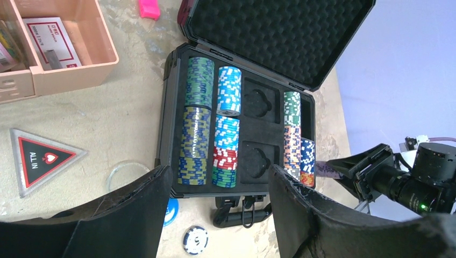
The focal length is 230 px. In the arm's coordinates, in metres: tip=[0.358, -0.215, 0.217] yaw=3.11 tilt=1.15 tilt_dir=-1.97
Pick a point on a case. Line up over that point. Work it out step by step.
Case: at (279, 38)
Spot straight below the gripper: (128, 172)
Offset right in the picture ~ 0.212 m
Offset up in the picture ~ 0.234 m
Picture right, in the arm's axes = (cos(yaw), sin(yaw)) = (cos(3.11), sin(3.11)) = (-1.000, 0.032)
Picture up, in the arm's axes = (-sin(yaw), cos(yaw)) = (-0.032, -1.000)
Move = offset right * picture right + offset up * picture up = 0.212 * (-1.000, 0.032) + 0.234 * (-0.032, -1.000) = (-0.219, -0.227) m
Target = tip + move = (0.358, -0.215) + (-0.219, -0.227) = (0.139, -0.442) m
Length of the move = sqrt((-0.219)**2 + (-0.227)**2) = 0.315 m
Lined up to begin with (within 0.02 m)? 0.315 >= 0.02, so no
